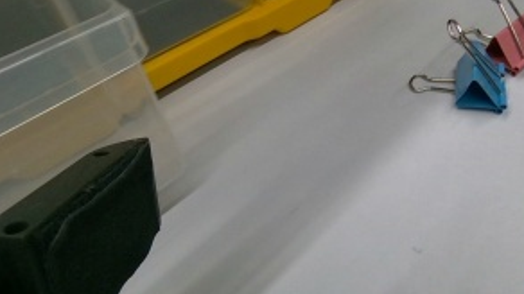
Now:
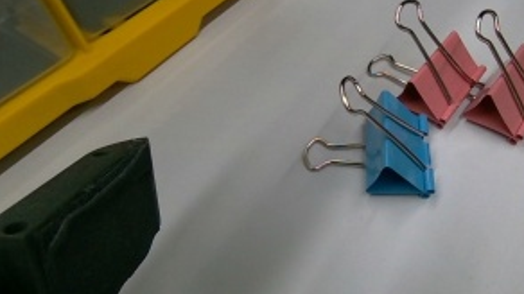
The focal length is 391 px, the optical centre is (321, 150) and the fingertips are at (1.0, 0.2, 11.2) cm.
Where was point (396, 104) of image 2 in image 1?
[484, 52]
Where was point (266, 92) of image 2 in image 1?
[382, 45]
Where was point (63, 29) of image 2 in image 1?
out of view
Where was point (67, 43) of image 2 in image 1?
out of view
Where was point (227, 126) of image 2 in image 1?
[351, 63]
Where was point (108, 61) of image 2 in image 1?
[274, 13]
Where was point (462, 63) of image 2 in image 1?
out of view
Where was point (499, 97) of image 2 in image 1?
out of view
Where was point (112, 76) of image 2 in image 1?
[273, 24]
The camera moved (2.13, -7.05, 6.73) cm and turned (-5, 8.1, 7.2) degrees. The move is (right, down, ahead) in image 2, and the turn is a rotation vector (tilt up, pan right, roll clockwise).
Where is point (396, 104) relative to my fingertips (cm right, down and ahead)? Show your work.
Match in image 1: (484, 52)
Lens distortion: small
Corrected for the turn = (484, 52) rotated by (5, -8.1, -7.2) degrees = (411, 4)
Parallax in y = 4 - 104 = -100 px
Pixels from centre = 4 - 150 = -146 px
Depth = (focal length * move down - pixels from centre * move ahead) / parallax = (391 * (-7.05) - (-146) * 6.73) / (-100) = (-2756.55 - (-982.58)) / (-100) = -1773.97 / (-100) = 17.7 cm
Right of the camera = (x - centre x) * depth / focal length = (396 - 321) * 17.7 / 391 = 3.4 cm
Down from the camera = (y - centre y) * depth / focal length = (104 - 150) * 17.7 / 391 = -2.1 cm
From the fingertips = (right, down, depth) - fingertips = (3.4, -2.1, 17.7) - (1.0, 0.2, 11.2) = (2.4, -2.3, 6.5) cm
If I closed now, would that point be between the fingertips? no
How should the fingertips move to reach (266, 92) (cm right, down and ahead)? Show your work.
Match in image 1: (382, 45)
Lens distortion: small
Corrected for the turn = (382, 45) rotated by (5, -8.1, -7.2) degrees = (311, 5)
Parallax in y = 5 - 92 = -87 px
Pixels from centre = 5 - 150 = -145 px
Depth = (focal length * move down - pixels from centre * move ahead) / parallax = (391 * (-7.05) - (-145) * 6.73) / (-87) = (-2756.55 - (-975.85)) / (-87) = -1780.7 / (-87) = 20.5 cm
Right of the camera = (x - centre x) * depth / focal length = (266 - 321) * 20.5 / 391 = -2.9 cm
Down from the camera = (y - centre y) * depth / focal length = (92 - 150) * 20.5 / 391 = -3.0 cm
From the fingertips = (right, down, depth) - fingertips = (-2.9, -3.0, 20.5) - (1.0, 0.2, 11.2) = (-3.9, -3.2, 9.3) cm
If I closed now, would that point be between the fingertips? no
